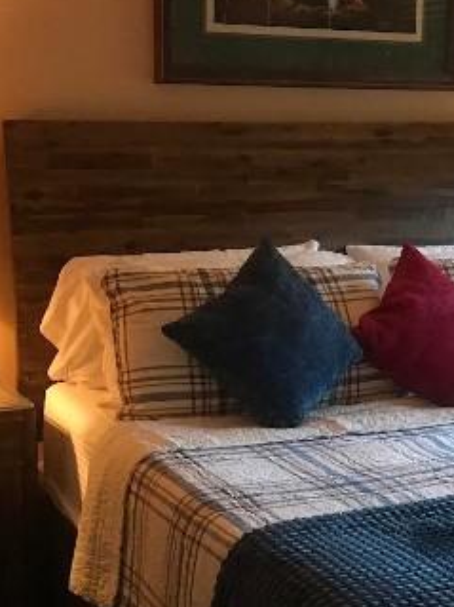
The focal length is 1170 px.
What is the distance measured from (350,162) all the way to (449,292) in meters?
0.73

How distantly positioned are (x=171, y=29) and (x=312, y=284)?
3.08 feet

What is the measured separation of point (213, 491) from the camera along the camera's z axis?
2304 mm

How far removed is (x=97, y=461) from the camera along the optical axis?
2729 millimetres

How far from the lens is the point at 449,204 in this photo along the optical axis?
153 inches

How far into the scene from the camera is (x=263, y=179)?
363cm

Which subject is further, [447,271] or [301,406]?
[447,271]

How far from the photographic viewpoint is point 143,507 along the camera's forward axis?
246cm

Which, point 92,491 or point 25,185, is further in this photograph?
point 25,185

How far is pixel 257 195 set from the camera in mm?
3623

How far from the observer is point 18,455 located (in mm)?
3007

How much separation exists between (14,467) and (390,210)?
1.51 meters

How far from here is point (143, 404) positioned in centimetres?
290

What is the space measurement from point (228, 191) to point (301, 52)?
53 centimetres

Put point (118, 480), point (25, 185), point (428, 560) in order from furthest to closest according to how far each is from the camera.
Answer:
1. point (25, 185)
2. point (118, 480)
3. point (428, 560)

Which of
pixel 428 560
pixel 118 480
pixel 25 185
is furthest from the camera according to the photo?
pixel 25 185

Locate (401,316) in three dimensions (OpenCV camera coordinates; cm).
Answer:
(47, 4, 310)

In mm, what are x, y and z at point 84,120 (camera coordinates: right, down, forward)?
(-415, -537, 3458)

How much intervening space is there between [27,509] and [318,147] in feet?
4.74

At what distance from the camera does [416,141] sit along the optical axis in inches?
151

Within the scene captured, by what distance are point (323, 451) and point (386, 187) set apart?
1.43 metres

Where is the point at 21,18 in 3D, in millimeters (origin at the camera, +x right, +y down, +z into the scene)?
(-585, -819, 3385)
